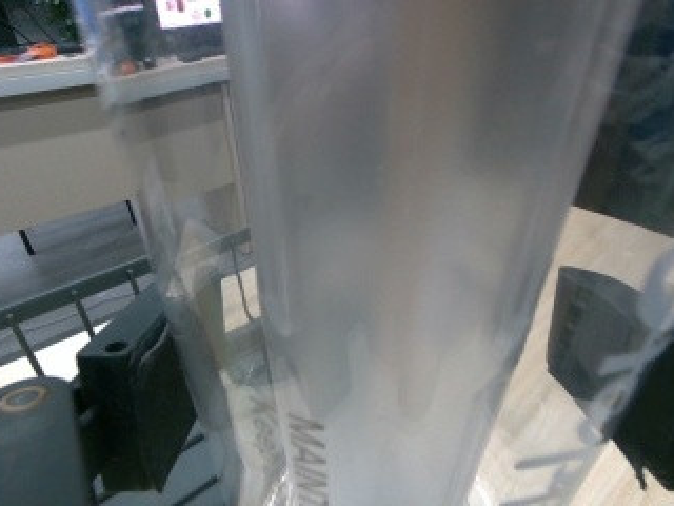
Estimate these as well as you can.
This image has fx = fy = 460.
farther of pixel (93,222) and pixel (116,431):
Pixel (93,222)
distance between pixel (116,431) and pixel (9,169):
5.1 feet
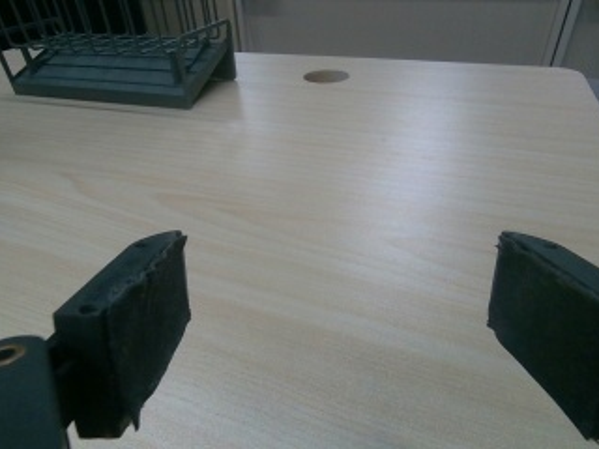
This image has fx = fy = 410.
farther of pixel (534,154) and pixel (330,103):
Pixel (330,103)
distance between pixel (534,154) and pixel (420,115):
0.3 feet
